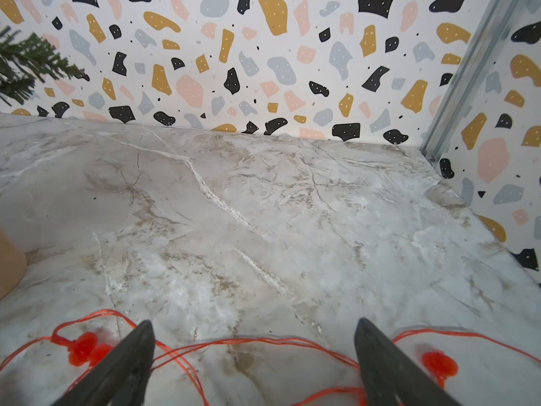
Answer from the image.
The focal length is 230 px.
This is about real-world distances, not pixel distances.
Quick check: how far is the spot at (427, 127) from the spot at (214, 351)? Answer: Approximately 20.9 in.
Which sits further from the lens, the spot at (164, 59) or the spot at (94, 284)? Answer: The spot at (164, 59).
What depth would a depth sensor at the camera report for the spot at (337, 230)? Answer: Approximately 10.7 in.
